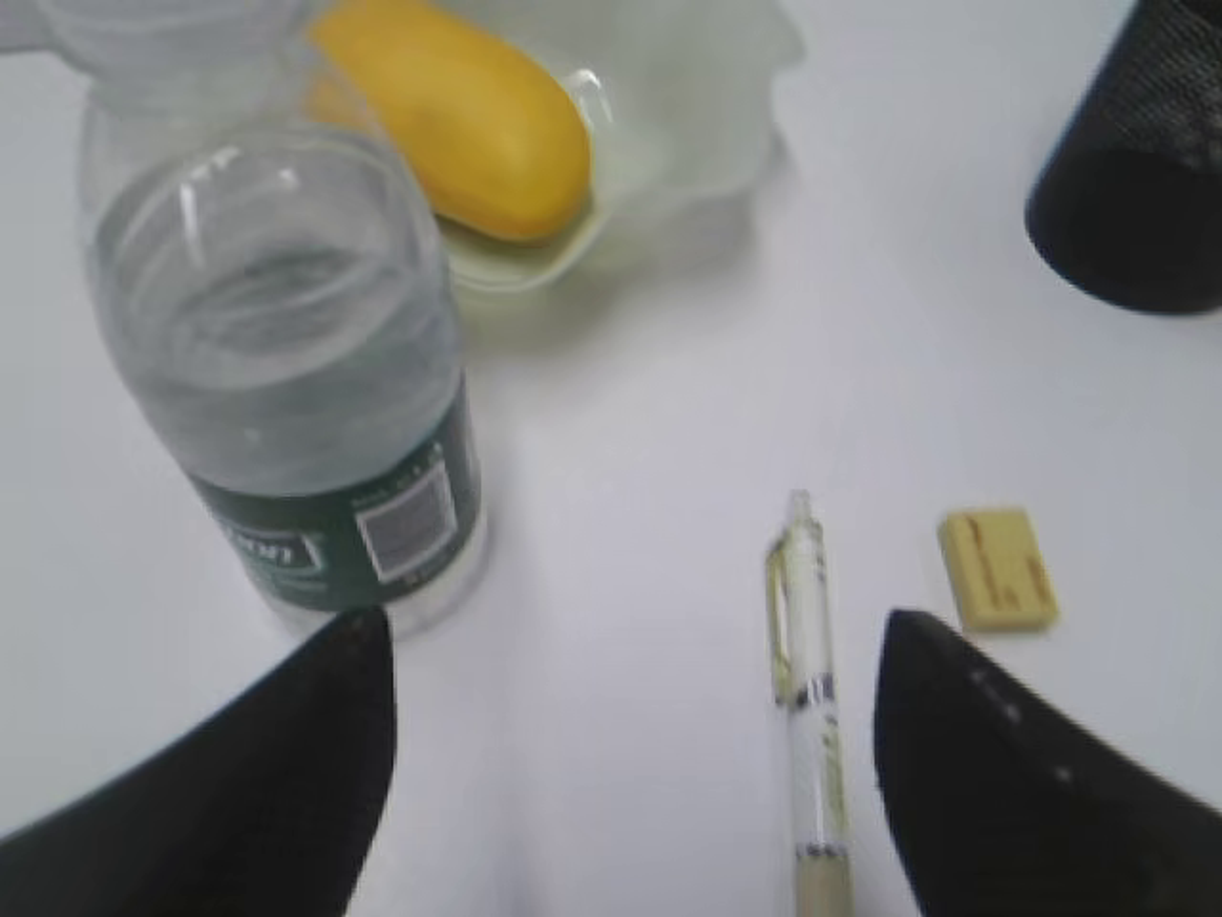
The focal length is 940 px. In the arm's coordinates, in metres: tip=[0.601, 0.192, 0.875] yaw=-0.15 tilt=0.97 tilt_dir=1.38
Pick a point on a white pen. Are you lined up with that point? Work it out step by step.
White pen: pixel (806, 709)
Spot straight below the gripper: (596, 839)
Error right in the image ≈ 0.048 m
Error up in the image ≈ 0.028 m
Image right, in the arm's axes = (cos(yaw), sin(yaw)) = (cos(-0.15), sin(-0.15)) = (0.989, -0.149)
Image up, in the arm's axes = (-sin(yaw), cos(yaw)) = (0.149, 0.989)
Move = error right * image right + error up * image up = 0.048 * (0.989, -0.149) + 0.028 * (0.149, 0.989) = (0.052, 0.021) m
Goal = tip + move = (0.601, 0.192) + (0.052, 0.021) = (0.653, 0.213) m
Distance to move = sqrt(0.052^2 + 0.021^2) = 0.056 m
Lined up (within 0.02 m)? 0.056 >= 0.02, so no
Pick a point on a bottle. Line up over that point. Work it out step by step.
Bottle: pixel (289, 365)
Spot straight below the gripper: (596, 839)
Error right in the image ≈ -0.054 m
Error up in the image ≈ 0.050 m
Image right, in the arm's axes = (cos(yaw), sin(yaw)) = (cos(-0.15), sin(-0.15)) = (0.989, -0.149)
Image up, in the arm's axes = (-sin(yaw), cos(yaw)) = (0.149, 0.989)
Move = error right * image right + error up * image up = -0.054 * (0.989, -0.149) + 0.050 * (0.149, 0.989) = (-0.046, 0.057) m
Goal = tip + move = (0.601, 0.192) + (-0.046, 0.057) = (0.555, 0.249) m
Distance to move = sqrt((-0.046)^2 + 0.057^2) = 0.073 m
Lined up before the move (within 0.02 m)? 0.073 >= 0.02, so no
